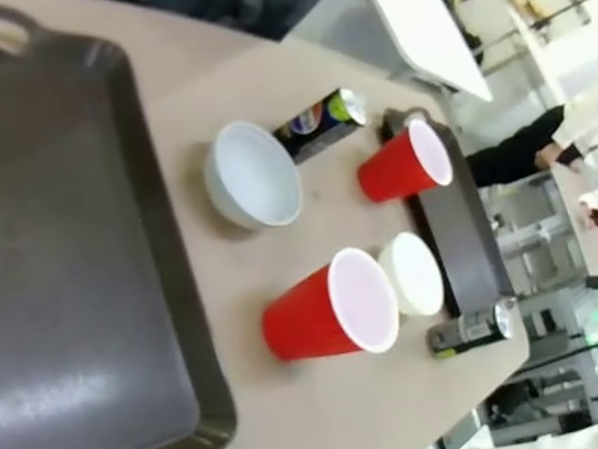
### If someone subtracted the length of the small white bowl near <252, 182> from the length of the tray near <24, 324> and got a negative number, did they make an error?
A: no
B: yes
B

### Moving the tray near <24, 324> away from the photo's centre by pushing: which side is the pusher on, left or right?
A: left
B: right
B

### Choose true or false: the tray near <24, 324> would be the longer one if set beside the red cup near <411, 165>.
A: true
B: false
A

